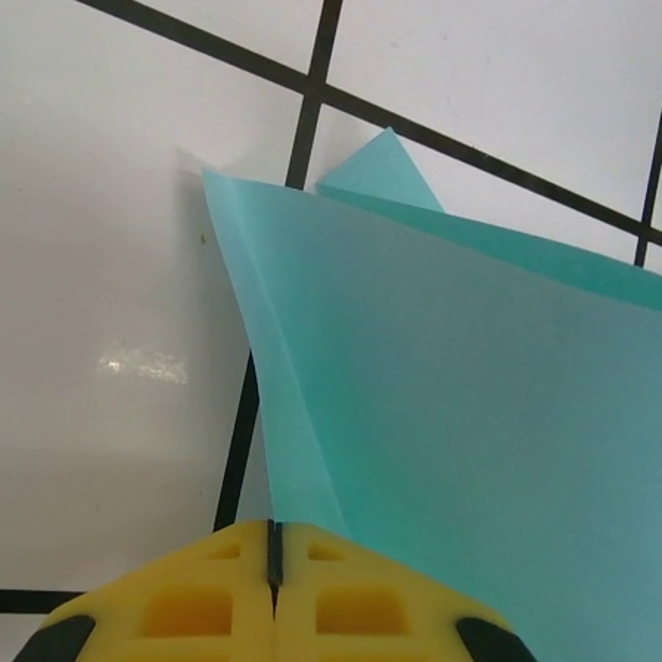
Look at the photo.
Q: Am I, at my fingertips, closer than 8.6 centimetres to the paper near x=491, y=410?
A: Yes
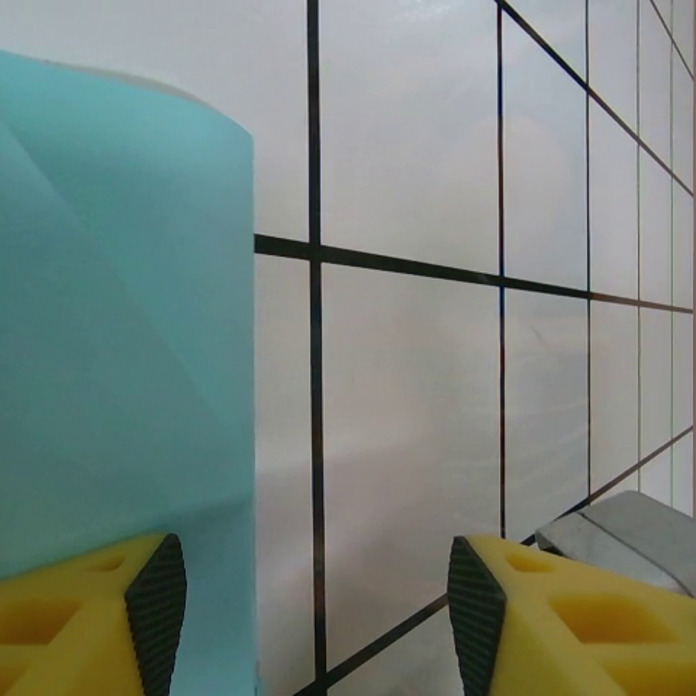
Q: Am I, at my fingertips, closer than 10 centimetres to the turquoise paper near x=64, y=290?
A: Yes
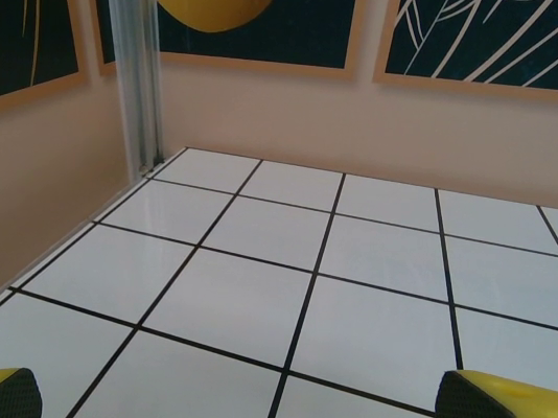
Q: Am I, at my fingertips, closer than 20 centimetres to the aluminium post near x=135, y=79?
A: No
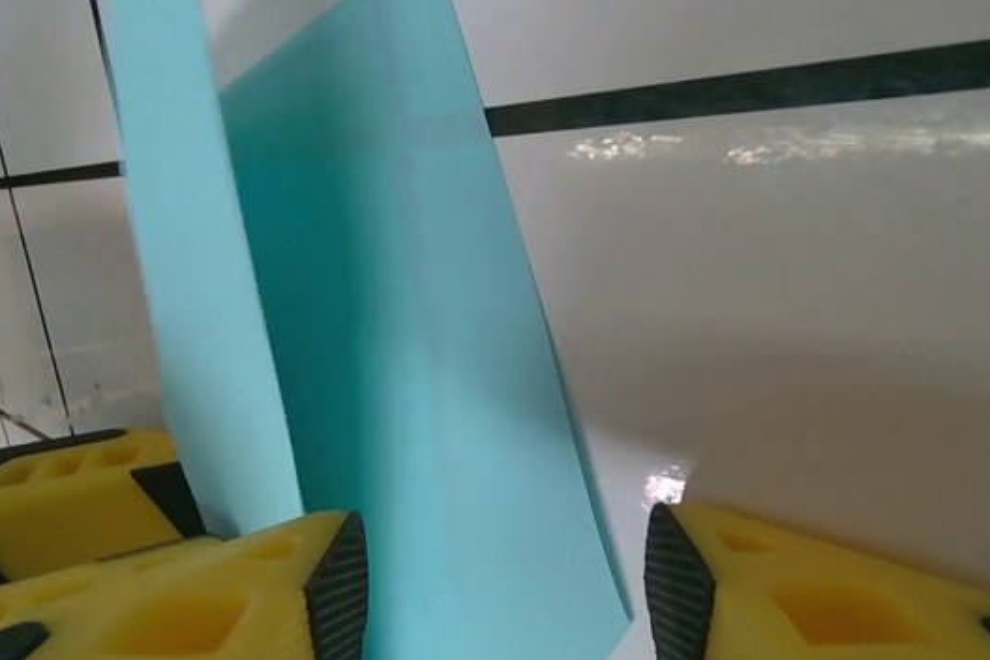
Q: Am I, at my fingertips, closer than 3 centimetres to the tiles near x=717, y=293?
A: No
